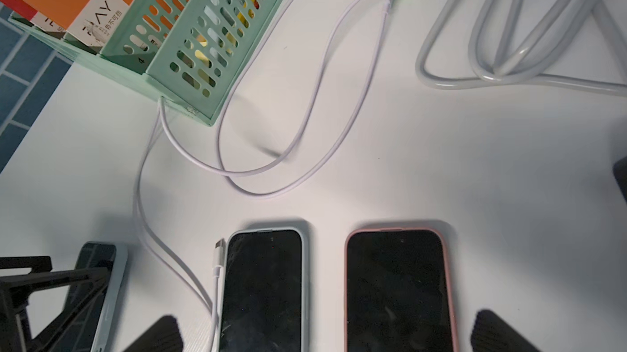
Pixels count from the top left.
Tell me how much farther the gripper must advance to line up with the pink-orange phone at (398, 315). 3.1 in
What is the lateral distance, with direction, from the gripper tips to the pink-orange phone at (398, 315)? 2.2 in to the right
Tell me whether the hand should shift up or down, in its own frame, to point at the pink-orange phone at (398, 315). down
